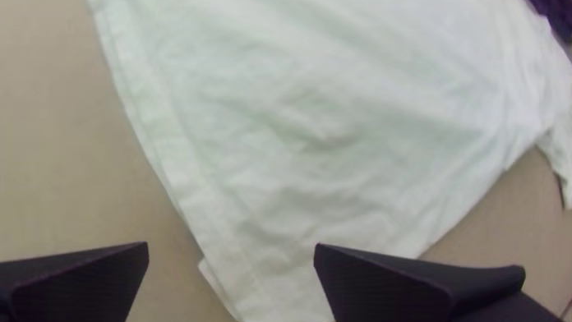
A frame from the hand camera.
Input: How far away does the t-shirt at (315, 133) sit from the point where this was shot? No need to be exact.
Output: 7 in
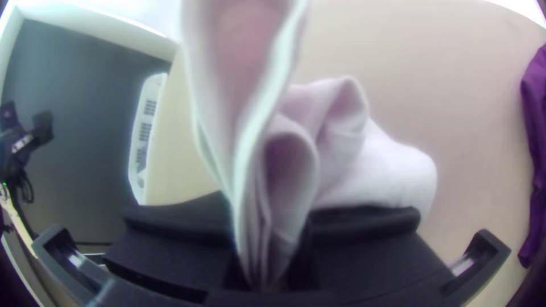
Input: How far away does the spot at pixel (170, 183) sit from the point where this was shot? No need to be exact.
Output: 19 in
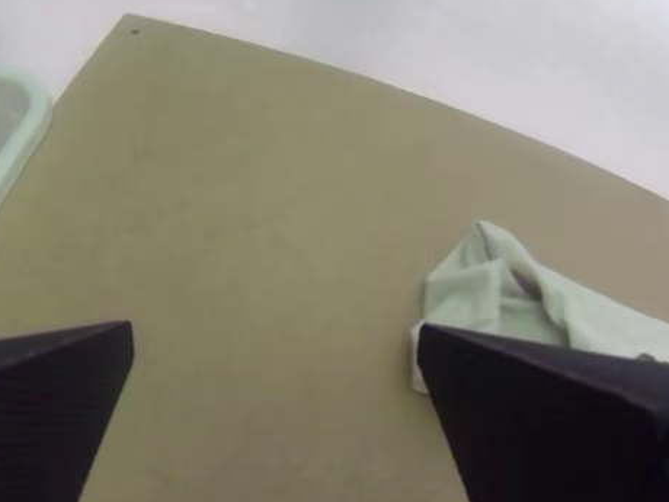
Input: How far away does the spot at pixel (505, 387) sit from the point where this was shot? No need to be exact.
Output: 3 in
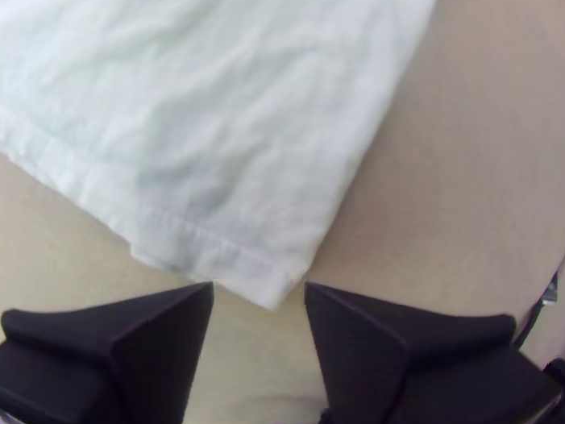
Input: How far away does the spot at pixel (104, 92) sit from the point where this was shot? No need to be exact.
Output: 4 in
